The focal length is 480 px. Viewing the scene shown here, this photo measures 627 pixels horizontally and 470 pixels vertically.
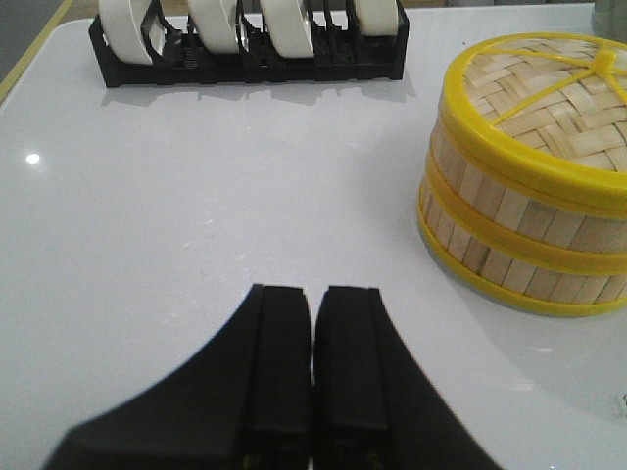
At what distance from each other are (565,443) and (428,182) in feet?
0.733

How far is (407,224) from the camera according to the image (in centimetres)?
47.2

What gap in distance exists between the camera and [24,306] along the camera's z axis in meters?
0.404

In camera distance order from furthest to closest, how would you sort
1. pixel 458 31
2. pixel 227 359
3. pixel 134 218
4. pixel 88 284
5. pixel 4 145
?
pixel 458 31
pixel 4 145
pixel 134 218
pixel 88 284
pixel 227 359

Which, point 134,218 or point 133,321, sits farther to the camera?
point 134,218

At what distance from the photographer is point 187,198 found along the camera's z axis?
498mm

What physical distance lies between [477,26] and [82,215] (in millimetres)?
652

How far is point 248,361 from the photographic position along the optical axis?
8.1cm

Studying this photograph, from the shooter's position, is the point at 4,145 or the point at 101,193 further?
the point at 4,145

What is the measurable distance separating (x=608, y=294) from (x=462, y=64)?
0.218 metres

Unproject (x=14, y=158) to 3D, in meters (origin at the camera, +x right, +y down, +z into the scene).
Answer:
(-0.338, -0.062, 0.546)

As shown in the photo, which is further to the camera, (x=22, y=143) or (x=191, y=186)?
(x=22, y=143)

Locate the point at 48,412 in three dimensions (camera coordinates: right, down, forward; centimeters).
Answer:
(-18.7, 14.0, 34.0)

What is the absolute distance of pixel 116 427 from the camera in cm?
6.5

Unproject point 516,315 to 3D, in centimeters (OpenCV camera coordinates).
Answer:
(16.7, 8.4, 39.8)

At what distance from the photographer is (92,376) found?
0.360 metres

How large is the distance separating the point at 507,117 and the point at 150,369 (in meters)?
0.322

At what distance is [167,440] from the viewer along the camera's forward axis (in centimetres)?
6.3

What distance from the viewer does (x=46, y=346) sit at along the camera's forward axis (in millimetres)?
378

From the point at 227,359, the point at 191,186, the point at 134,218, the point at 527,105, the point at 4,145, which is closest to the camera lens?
the point at 227,359

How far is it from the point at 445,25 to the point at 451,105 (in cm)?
48.0

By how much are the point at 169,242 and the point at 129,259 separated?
0.038 meters

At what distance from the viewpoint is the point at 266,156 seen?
55.0cm
